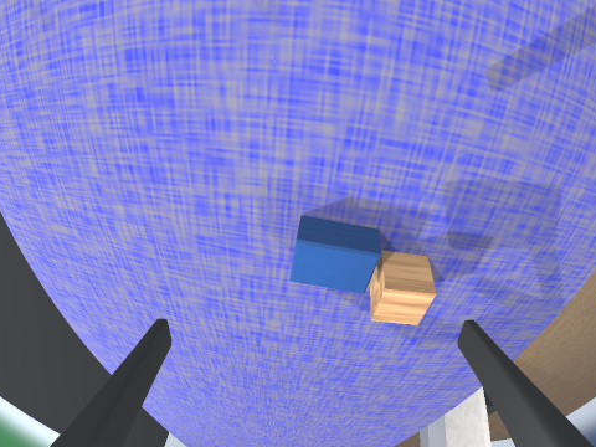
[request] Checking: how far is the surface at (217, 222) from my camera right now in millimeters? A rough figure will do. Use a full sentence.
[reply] The depth of the surface at (217, 222) is 173 mm.
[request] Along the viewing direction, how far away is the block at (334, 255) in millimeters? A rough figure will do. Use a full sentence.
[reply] The z-distance from the camera to the block at (334, 255) is 148 mm.
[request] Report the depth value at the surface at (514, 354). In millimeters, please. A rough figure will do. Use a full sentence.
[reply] From the viewpoint of this photo, the surface at (514, 354) is 230 mm away.
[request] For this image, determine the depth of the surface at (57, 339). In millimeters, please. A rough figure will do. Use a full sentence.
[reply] The camera is separated from the surface at (57, 339) by 493 mm.
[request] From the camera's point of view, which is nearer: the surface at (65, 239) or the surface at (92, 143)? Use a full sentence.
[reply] The surface at (65, 239) and the surface at (92, 143) differ in depth, and the closer of them is the surface at (92, 143).
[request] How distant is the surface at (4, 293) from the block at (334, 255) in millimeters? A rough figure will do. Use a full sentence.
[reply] The estimated distance from the surface at (4, 293) to the block at (334, 255) is 569 mm.
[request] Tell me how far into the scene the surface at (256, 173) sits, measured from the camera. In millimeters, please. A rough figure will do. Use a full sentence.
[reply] The estimated depth of the surface at (256, 173) from the camera is 150 mm.
